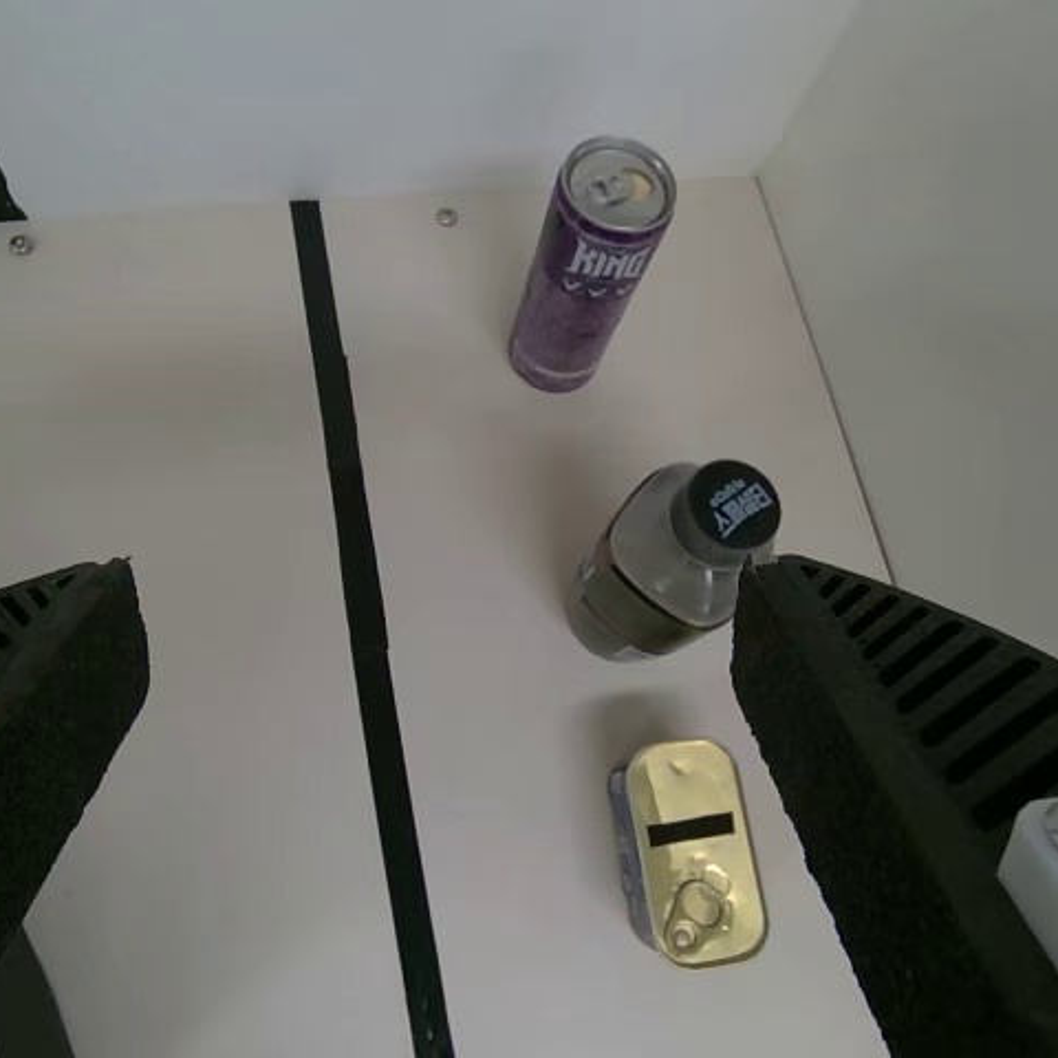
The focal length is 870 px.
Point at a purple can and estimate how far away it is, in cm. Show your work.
Pixel: (616, 188)
Endpoints: (538, 240), (633, 287)
Span in the image = sqrt((633 - 538)^2 + (287 - 240)^2) = 106 px
Physical span ≈ 5.2 cm
Depth = focal length * physical span / span in the image = 870 * 5.2 / 106 = 42.7 cm
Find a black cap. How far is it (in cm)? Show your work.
Pixel: (728, 505)
Endpoints: (688, 551), (764, 475)
Span in the image = sqrt((764 - 688)^2 + (551 - 475)^2) = 107 px
Physical span ≈ 4.3 cm
Depth = focal length * physical span / span in the image = 870 * 4.3 / 107 = 35.0 cm
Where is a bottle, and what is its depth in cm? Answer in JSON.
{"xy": [660, 583], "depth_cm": 36.0}
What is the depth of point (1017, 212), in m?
0.398
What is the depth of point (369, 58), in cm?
46.0
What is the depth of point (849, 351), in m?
0.535
